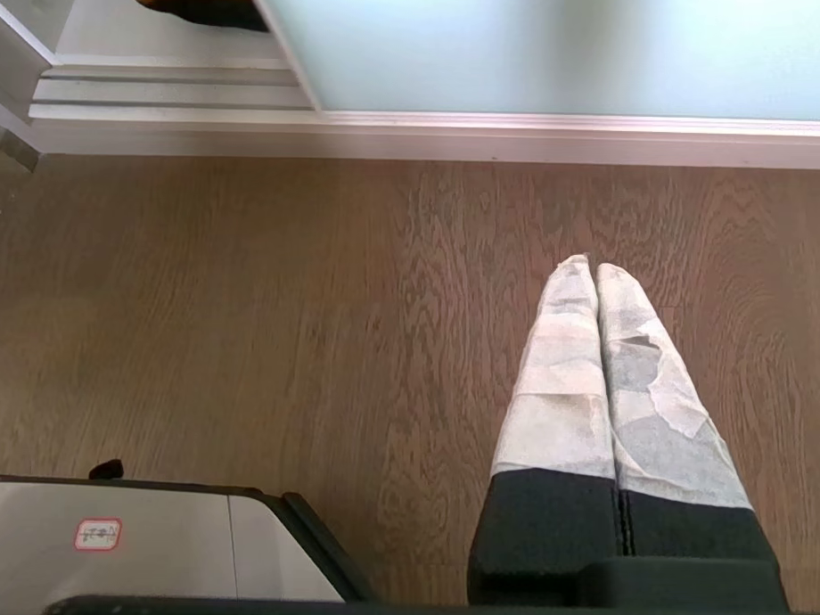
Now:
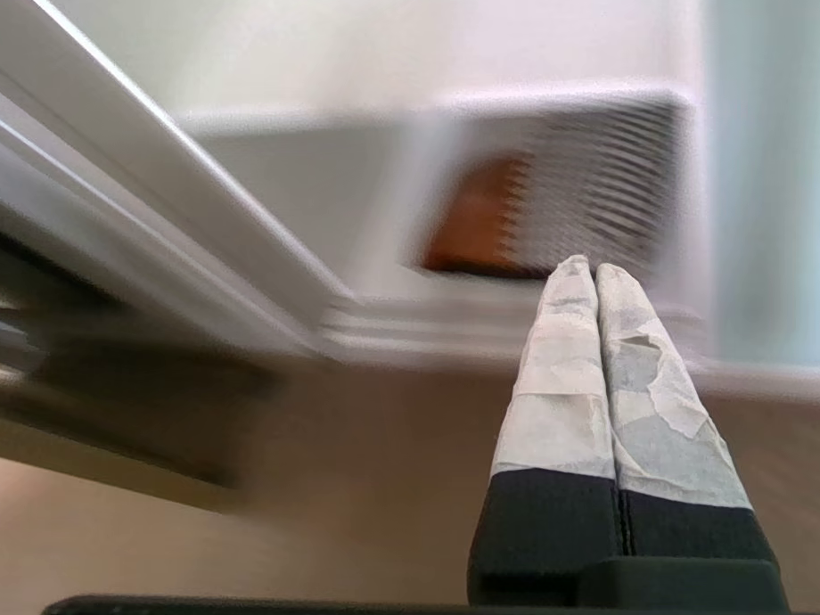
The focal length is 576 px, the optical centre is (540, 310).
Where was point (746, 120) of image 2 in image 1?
out of view
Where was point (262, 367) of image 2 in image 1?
out of view
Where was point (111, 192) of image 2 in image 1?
out of view
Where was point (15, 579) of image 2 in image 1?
out of view
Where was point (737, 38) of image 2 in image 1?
out of view
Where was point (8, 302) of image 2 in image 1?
out of view
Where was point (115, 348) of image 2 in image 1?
out of view
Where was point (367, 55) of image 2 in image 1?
out of view
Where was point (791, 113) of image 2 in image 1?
out of view
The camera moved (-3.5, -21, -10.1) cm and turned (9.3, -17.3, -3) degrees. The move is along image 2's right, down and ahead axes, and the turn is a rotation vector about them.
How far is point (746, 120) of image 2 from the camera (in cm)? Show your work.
Same point in image 1: out of view, so can't triangulate
Depth ≈ 46.7 cm
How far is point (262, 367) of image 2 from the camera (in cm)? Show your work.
Same point in image 1: out of view, so can't triangulate
Depth ≈ 115.7 cm
